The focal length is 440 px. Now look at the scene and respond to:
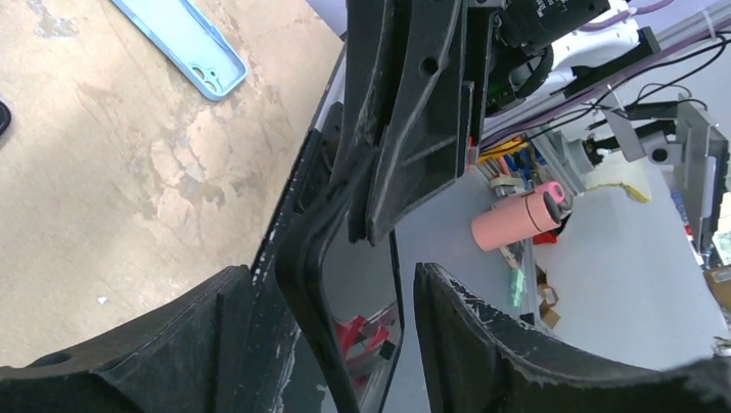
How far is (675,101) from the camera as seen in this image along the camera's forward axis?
0.79 meters

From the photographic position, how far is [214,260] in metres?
0.39

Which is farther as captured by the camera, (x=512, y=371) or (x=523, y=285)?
(x=523, y=285)

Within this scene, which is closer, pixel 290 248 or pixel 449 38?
pixel 290 248

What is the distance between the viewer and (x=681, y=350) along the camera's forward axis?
7.318 feet

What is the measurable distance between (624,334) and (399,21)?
2.72 meters

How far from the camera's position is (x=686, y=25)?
620 millimetres

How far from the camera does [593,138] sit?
1352mm

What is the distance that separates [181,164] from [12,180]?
0.421 ft

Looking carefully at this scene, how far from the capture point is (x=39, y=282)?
28.2cm

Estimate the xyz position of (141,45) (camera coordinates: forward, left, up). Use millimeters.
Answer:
(407, 212, 152)

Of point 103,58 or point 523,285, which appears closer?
point 103,58

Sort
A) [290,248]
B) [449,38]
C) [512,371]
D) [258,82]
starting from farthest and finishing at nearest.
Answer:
1. [258,82]
2. [449,38]
3. [290,248]
4. [512,371]

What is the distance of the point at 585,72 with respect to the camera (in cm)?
51.1

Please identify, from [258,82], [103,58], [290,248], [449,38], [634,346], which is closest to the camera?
[290,248]

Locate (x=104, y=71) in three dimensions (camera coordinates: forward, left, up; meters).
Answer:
(0.369, 0.225, 0.117)

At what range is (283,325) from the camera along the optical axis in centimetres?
41.1

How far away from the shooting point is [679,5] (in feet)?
2.02

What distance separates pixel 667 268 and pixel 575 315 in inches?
21.85

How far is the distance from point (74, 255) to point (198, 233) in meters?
0.10

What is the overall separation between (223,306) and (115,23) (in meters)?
0.39

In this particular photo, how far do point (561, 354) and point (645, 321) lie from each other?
9.183 ft

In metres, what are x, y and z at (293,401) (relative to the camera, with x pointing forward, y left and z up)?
(0.386, 0.063, -0.171)
